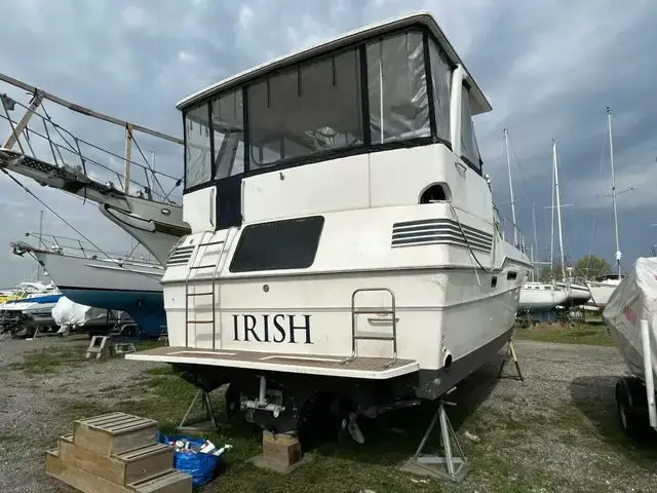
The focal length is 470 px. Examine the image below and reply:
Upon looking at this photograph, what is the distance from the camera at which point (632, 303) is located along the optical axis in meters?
4.77

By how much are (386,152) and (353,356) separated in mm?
1934

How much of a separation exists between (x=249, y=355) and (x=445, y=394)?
1799mm

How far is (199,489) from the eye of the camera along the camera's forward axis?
4012 mm

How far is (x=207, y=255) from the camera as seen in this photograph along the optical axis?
5.34 meters

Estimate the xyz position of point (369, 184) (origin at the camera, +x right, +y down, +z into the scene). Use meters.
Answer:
(0.39, -0.60, 4.56)

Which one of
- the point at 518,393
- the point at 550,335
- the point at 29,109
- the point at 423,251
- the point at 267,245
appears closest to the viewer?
the point at 423,251

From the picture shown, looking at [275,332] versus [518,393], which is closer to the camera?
[275,332]

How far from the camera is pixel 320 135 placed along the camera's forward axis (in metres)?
5.10

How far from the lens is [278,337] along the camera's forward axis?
4594mm

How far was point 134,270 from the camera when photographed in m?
16.2

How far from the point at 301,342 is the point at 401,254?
4.22ft

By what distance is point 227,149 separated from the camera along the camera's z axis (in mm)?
5680

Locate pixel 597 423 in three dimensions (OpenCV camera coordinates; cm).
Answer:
(322, 212, 565)

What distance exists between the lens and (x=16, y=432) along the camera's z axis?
5.85m

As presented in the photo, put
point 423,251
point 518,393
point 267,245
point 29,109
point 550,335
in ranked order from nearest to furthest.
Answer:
point 423,251 → point 267,245 → point 518,393 → point 29,109 → point 550,335

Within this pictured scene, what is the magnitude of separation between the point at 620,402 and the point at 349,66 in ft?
15.6

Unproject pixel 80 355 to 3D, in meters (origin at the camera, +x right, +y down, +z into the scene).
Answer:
(-7.01, 3.09, 13.37)

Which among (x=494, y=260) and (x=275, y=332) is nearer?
(x=275, y=332)

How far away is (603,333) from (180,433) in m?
16.0

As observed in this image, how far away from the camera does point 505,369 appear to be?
919 centimetres

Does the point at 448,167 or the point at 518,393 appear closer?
the point at 448,167

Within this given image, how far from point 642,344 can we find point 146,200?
13.0 m
